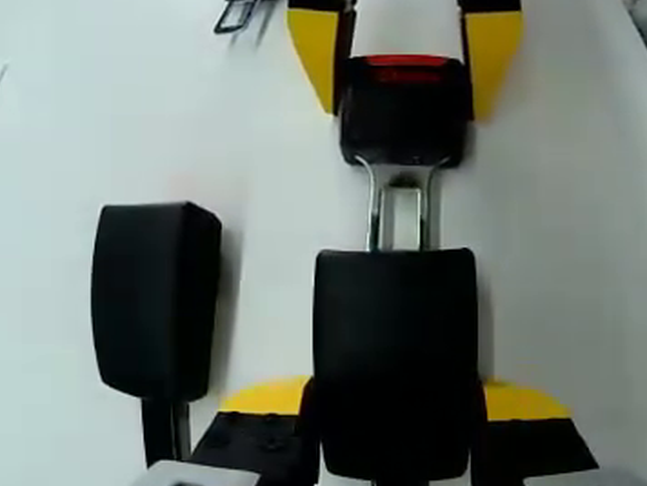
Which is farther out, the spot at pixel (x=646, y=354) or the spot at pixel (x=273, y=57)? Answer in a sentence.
Ranking the spot at pixel (x=646, y=354) and the spot at pixel (x=273, y=57) by depth, the farther comes out as the spot at pixel (x=273, y=57).
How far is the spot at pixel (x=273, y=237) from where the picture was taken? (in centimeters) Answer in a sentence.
The camera's distance to the spot at pixel (x=273, y=237) comes out to 15.1 cm.
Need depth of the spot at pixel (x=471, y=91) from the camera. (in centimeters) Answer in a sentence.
The estimated depth of the spot at pixel (x=471, y=91) from the camera is 13.7 cm.
